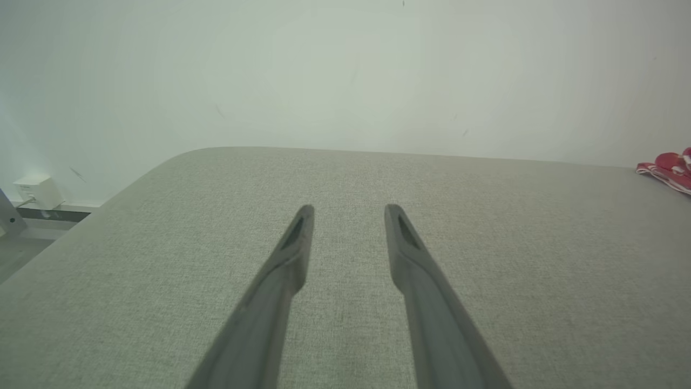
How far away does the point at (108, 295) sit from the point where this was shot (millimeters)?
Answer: 211 mm.
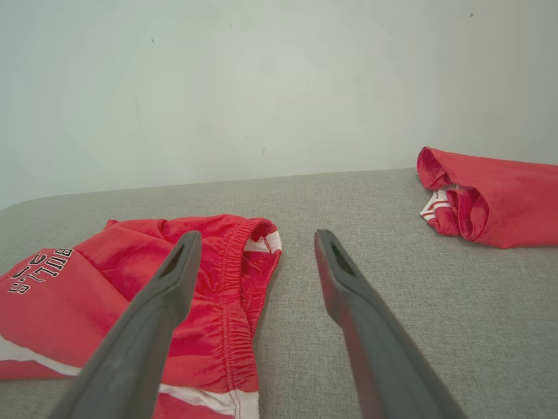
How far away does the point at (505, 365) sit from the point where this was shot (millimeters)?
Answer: 173 mm.
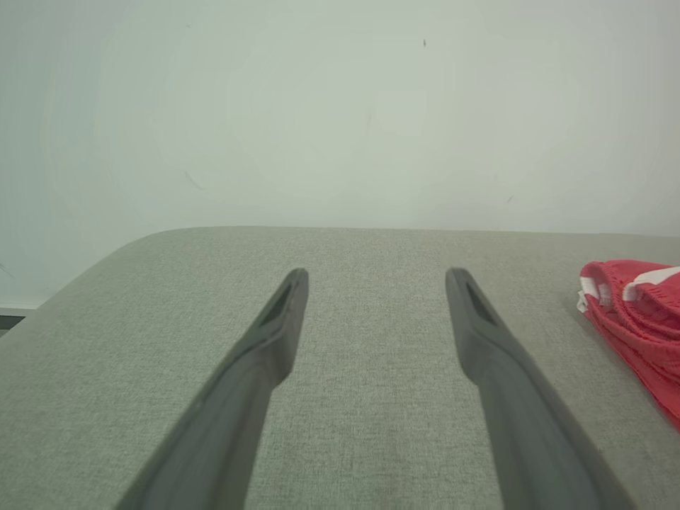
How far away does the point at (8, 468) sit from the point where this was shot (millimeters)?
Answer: 203 mm.
